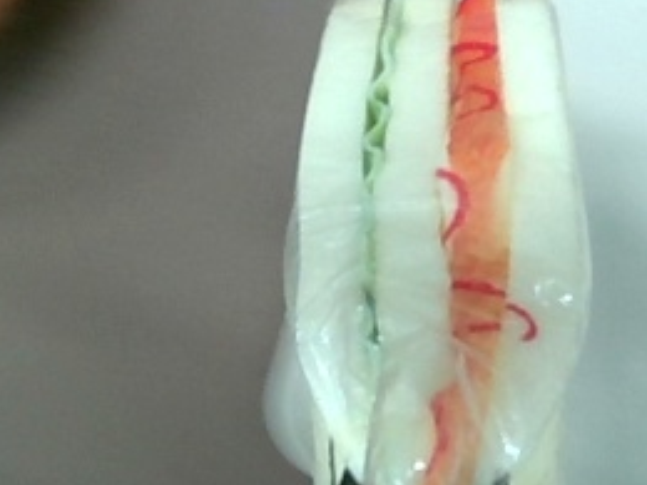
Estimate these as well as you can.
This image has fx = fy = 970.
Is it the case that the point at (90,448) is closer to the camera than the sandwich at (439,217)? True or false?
false
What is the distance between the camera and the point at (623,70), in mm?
approx. 354 mm
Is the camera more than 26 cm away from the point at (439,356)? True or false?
false
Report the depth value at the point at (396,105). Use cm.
approx. 15.7 cm
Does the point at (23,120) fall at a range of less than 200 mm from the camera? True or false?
false
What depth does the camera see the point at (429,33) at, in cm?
approx. 16.5 cm
